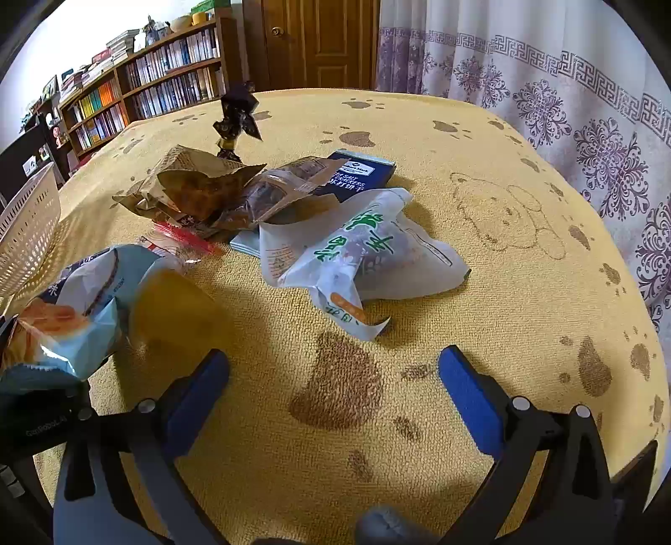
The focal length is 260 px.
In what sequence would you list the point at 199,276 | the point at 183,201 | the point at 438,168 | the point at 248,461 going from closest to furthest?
the point at 248,461 < the point at 183,201 < the point at 199,276 < the point at 438,168

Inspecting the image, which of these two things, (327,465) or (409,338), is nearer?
(327,465)

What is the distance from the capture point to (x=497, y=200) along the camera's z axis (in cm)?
18.4

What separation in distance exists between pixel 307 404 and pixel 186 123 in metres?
0.45

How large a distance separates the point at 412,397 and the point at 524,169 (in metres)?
0.30

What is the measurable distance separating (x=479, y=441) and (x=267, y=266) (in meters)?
0.11

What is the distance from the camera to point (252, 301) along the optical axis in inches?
5.17

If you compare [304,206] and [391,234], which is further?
[304,206]

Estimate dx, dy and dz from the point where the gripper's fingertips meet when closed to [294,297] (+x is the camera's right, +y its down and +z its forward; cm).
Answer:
(-2.1, -2.6, 0.3)

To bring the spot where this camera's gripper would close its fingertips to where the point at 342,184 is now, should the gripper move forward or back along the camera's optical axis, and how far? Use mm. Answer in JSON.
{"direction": "forward", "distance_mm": 34}

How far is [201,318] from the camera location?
0.384 feet

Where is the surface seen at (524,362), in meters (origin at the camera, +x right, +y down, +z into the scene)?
(0.101, 0.046, 0.104)

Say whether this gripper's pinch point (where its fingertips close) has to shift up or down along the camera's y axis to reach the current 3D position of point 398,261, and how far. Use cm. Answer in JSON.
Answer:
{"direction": "up", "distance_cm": 4.3}

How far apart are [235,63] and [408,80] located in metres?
0.99

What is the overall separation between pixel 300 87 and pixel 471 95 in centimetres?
112.8

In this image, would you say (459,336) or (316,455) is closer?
(316,455)

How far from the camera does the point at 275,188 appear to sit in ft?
0.40

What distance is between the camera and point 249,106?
0.15m

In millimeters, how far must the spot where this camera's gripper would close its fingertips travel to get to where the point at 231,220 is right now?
91

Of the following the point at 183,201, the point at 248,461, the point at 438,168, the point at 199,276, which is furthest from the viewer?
the point at 438,168

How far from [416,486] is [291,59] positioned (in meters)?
1.78

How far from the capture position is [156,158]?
0.25 metres

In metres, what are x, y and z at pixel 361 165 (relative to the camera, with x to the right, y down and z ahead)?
(0.021, -0.082, 0.177)

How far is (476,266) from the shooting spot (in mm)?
142

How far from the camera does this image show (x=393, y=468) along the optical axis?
8.2 centimetres

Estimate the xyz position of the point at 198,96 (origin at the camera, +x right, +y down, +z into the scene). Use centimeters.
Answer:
(-82.2, -110.1, 113.4)

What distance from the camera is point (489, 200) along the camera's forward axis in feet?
0.60
